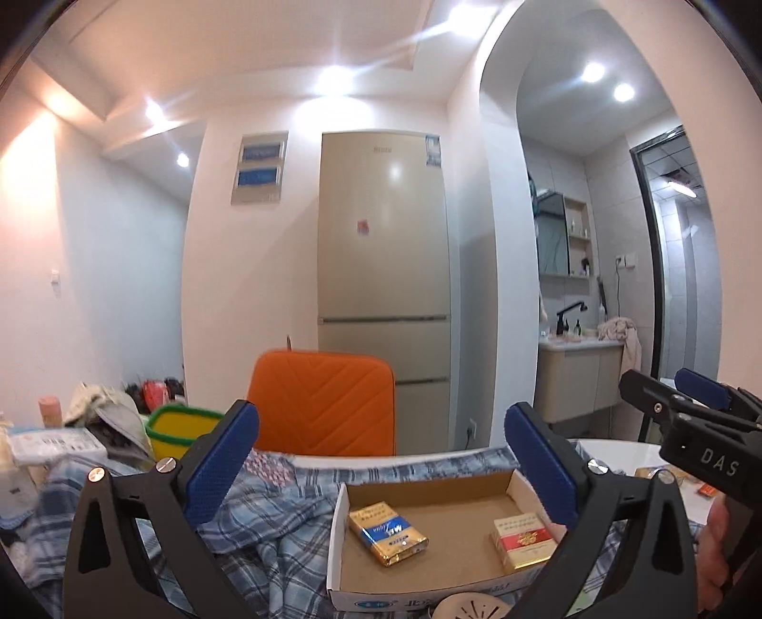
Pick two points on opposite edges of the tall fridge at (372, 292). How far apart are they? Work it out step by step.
Actual span ~ 51.9 cm
Edge pixels: (318, 293), (450, 292)
Span in pixels = sqrt((450 - 318)**2 + (293 - 292)**2) = 132 px
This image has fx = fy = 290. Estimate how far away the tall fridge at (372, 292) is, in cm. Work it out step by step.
Distance from the camera = focal length * actual span / span in pixels = 290 * 51.9 / 132 = 114.0 cm
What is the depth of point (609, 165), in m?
1.496
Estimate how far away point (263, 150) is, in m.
1.544
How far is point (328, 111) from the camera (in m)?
1.583
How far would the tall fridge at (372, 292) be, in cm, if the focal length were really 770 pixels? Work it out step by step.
Distance from the camera = focal length * actual span / span in pixels = 770 * 51.9 / 132 = 302.8 cm
